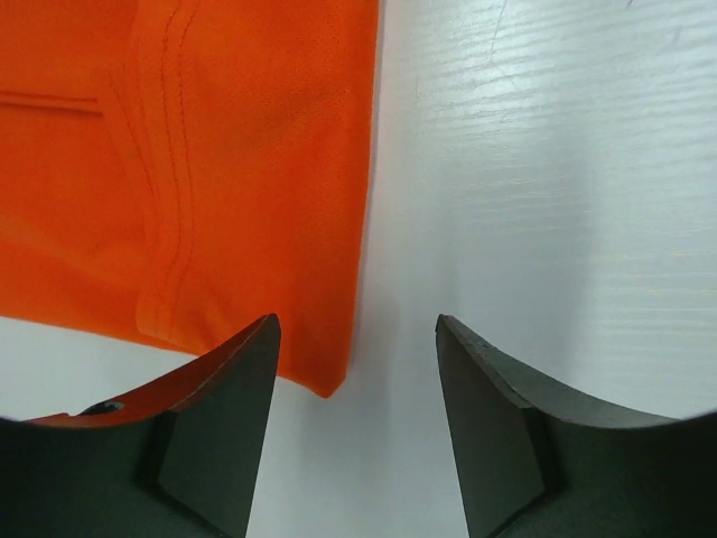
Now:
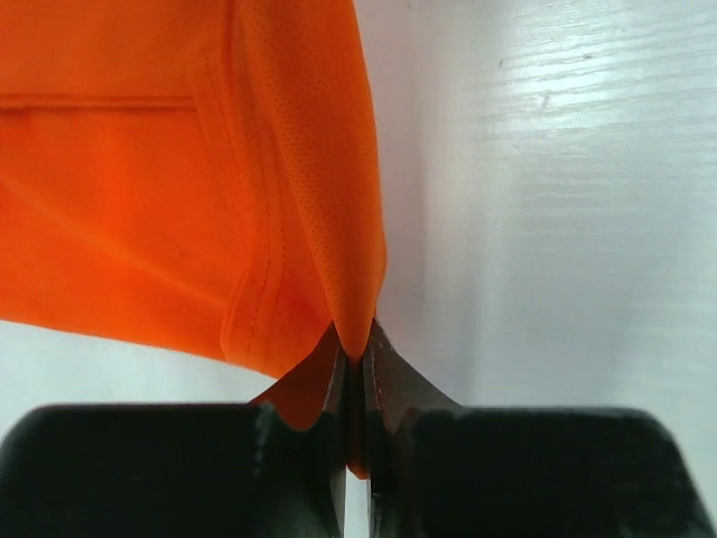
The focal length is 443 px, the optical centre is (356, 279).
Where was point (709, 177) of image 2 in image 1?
out of view
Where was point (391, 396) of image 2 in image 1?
on the gripper
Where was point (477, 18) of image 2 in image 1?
out of view
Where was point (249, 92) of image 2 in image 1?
[370, 48]
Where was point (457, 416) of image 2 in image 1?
on the gripper
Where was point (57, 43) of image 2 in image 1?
[134, 16]
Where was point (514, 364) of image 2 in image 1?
[652, 295]
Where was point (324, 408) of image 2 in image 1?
on the gripper
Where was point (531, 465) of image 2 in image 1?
on the gripper
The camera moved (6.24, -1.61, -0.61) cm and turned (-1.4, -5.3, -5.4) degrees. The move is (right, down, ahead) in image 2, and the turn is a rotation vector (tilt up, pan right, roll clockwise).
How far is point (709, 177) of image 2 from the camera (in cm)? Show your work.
Match in image 1: out of view, so can't triangulate
Estimated depth ~ 11.4 cm
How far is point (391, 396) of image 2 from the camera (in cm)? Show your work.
Match in image 1: it moves with the camera, so can't triangulate
Estimated depth ~ 8.3 cm
